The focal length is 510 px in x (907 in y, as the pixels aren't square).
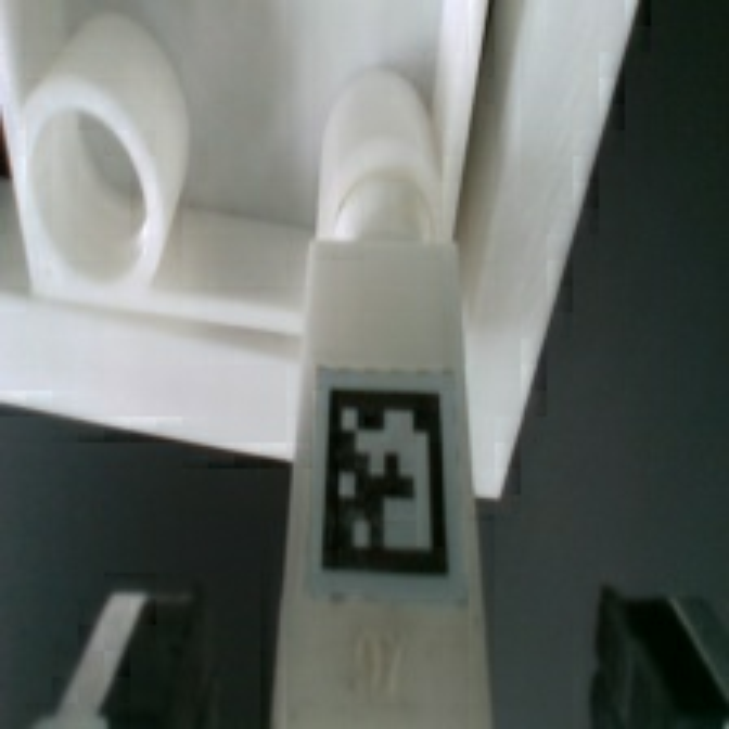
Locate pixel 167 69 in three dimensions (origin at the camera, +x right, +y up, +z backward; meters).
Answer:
(-0.053, 0.043, -0.136)

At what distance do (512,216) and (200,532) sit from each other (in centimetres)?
13.6

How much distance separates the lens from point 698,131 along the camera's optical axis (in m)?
0.150

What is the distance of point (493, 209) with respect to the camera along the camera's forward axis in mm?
130

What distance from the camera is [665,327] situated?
0.173 m

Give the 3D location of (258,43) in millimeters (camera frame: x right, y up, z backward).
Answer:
(-29, 47, -137)

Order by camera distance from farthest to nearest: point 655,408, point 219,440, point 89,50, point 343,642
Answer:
point 655,408 → point 219,440 → point 89,50 → point 343,642

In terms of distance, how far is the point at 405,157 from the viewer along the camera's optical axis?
0.415 feet

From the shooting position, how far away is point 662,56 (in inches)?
5.58

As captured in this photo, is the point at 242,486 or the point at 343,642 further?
the point at 242,486

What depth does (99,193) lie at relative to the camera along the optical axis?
14.4 cm

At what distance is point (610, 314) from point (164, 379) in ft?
0.457

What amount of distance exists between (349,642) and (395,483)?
0.018m

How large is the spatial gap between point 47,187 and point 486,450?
124 mm

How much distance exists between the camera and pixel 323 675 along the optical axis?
81 millimetres

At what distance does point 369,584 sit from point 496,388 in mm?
72

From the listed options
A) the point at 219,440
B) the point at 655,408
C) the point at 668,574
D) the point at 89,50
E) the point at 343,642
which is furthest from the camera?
the point at 668,574

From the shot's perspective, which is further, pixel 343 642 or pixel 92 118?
pixel 92 118

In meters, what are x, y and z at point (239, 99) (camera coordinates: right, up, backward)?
(-0.036, 0.040, -0.142)

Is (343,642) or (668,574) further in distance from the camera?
(668,574)

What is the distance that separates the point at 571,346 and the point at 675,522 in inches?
2.88

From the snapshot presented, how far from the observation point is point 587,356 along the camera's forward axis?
177mm

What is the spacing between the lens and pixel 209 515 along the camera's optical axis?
0.644 ft
